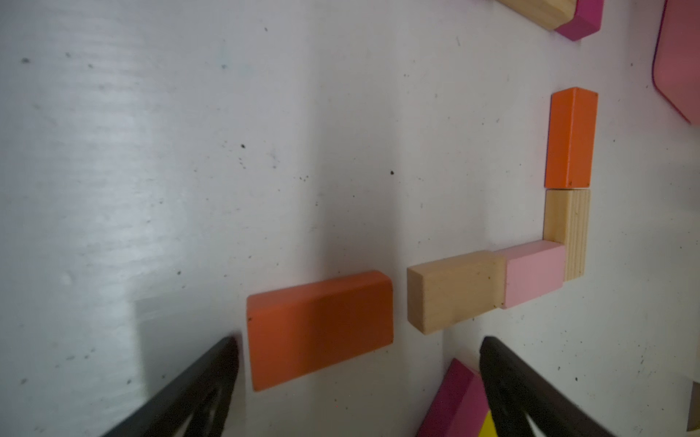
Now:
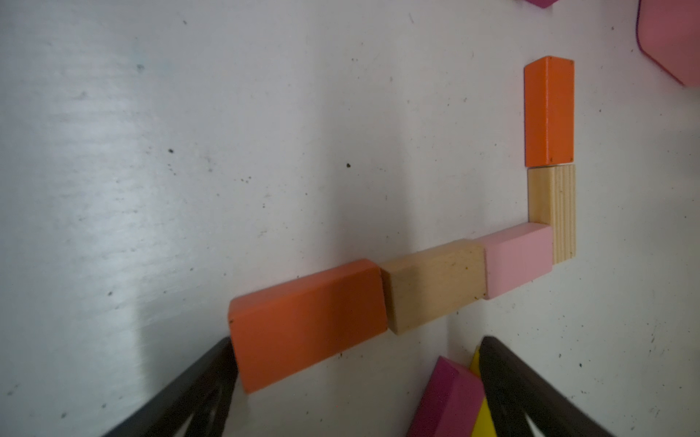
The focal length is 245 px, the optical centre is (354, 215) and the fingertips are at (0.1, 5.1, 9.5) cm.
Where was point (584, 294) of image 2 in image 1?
[585, 312]
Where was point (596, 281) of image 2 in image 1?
[597, 300]
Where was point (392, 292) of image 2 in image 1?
[423, 295]
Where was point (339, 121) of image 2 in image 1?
[388, 131]
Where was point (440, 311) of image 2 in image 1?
[463, 316]
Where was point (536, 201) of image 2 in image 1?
[552, 221]
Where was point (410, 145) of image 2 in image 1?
[447, 158]
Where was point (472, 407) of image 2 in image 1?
[480, 411]
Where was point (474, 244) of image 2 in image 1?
[496, 255]
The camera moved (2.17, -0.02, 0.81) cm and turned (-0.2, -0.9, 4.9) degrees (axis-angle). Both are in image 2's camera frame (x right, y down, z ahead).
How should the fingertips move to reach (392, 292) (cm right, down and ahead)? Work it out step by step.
Same point in image 1: (423, 295)
Lens distortion: small
Without the rotation = (423, 295) rotated by (0.2, 0.9, -4.9) degrees = (434, 288)
Parallax in x = 434 − 392 = 42 px
Pixels from centre = 434 − 354 = 80 px
Depth = (focal length × move right − pixels from centre × move ahead) / parallax = (245 × 2.17 − 80 × 0.81) / 42 = (531.65 − 64.8) / 42 = 466.85 / 42 = 11.1 cm
Right of the camera ≈ 1.7 cm
Down from the camera ≈ 3.3 cm
Offset = (right, down, depth) − fingertips = (1.7, 3.3, 11.1) − (0.1, 5.1, 9.5) = (1.6, -1.8, 1.6) cm
Would the fingertips close on that exact spot? no
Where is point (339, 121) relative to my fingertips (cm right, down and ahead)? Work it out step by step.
Same point in image 1: (388, 131)
Lens distortion: small
Without the rotation = (388, 131) rotated by (0.2, 0.9, -4.9) degrees = (385, 127)
Parallax in x = 385 − 339 = 46 px
Pixels from centre = 385 − 354 = 31 px
Depth = (focal length × move right − pixels from centre × move ahead) / parallax = (245 × 2.17 − 31 × 0.81) / 46 = (531.65 − 25.11) / 46 = 506.54 / 46 = 11.0 cm
Right of the camera ≈ -0.7 cm
Down from the camera ≈ -3.9 cm
Offset = (right, down, depth) − fingertips = (-0.7, -3.9, 11.0) − (0.1, 5.1, 9.5) = (-0.8, -9.0, 1.5) cm
Would the fingertips close on that exact spot? no
